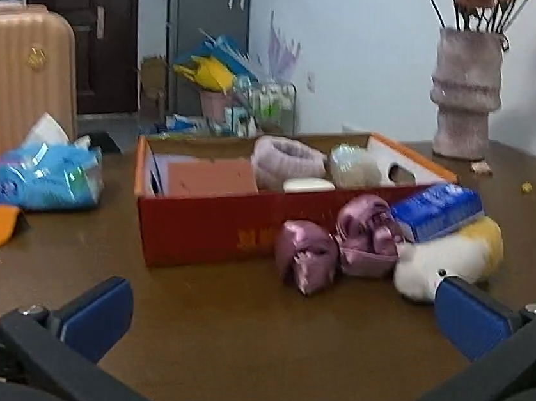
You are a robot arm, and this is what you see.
**In a left-right mirrored copy of the photo, which side of the blue tissue pack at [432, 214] is the pink satin bow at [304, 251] on, right or left?**
right

**Does a rightward nudge carry the blue tissue pack toward the centre or away from the centre of the image?**
away from the centre

